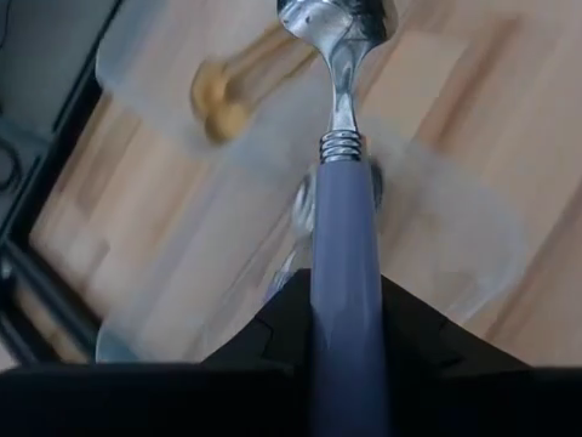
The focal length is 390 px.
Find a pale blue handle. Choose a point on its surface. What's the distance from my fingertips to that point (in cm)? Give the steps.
Where the fingertips would meet: pixel (342, 291), depth ≈ 11.0 cm
Pale blue handle: pixel (349, 406), depth ≈ 6.9 cm
Ahead = object depth - fingertip depth = 6.9 - 11.0 = -4.1 cm
Right of the fingertips ≈ -0.2 cm
Down from the fingertips ≈ 1.3 cm
Straight-line distance = √(ahead² + right² + down²) = √((-4.1)² + (-0.2)² + 1.3²) = 4.3 cm
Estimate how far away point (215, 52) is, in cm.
32.2
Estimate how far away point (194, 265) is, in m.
0.29
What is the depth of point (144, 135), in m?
0.34
